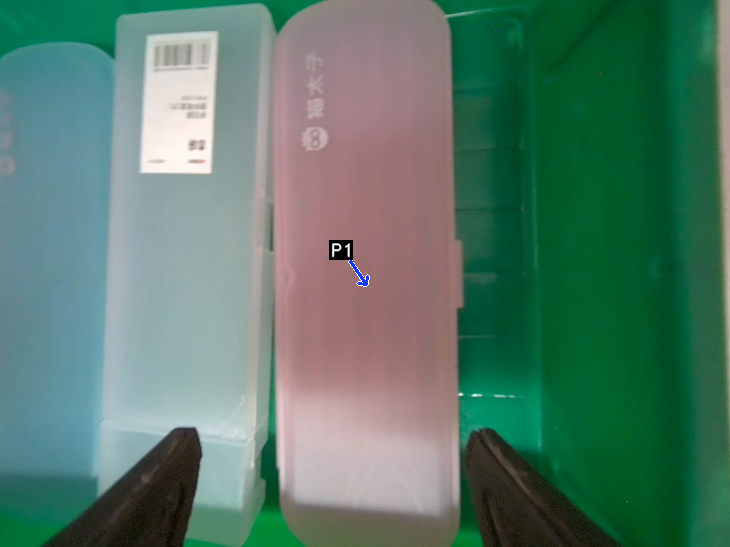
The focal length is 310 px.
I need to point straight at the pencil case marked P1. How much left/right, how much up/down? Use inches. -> right by 0.4, up by 1.1
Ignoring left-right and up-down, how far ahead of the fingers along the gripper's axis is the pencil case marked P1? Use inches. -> 2.0
